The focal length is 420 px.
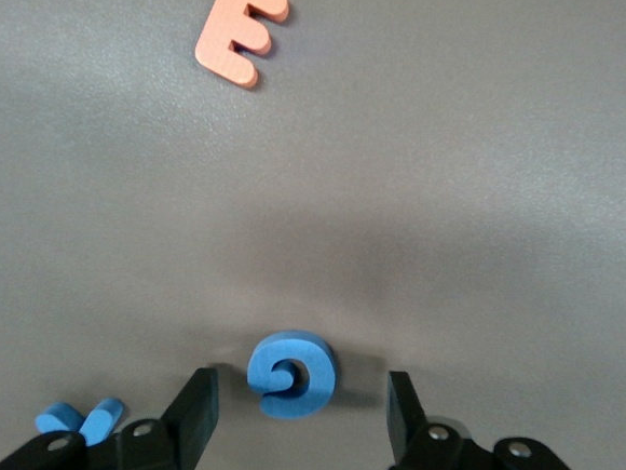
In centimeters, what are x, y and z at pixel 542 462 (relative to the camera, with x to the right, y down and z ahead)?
(5.5, 5.4, 9.6)

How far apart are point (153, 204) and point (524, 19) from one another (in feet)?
0.464

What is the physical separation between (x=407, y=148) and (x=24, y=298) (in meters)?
0.149

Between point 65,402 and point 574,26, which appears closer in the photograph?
point 574,26

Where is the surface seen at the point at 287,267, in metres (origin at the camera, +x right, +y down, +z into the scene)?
(-0.009, 0.012, 0.152)

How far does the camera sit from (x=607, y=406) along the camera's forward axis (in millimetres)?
160

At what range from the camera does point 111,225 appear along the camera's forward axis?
0.495 feet

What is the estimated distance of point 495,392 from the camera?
0.159 metres

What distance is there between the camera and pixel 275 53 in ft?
0.462

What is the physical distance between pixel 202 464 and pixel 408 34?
177 mm

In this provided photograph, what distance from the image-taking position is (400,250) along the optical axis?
15.1cm

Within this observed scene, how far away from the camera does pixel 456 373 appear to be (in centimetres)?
15.8

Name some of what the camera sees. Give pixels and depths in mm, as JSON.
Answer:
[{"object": "blue rounded letter", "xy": [293, 373], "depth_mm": 153}]

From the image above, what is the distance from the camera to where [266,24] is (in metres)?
0.140

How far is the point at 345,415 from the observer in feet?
0.529

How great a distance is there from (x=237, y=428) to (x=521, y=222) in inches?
5.23

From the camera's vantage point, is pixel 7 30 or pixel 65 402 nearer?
pixel 7 30

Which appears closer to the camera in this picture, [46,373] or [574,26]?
[574,26]
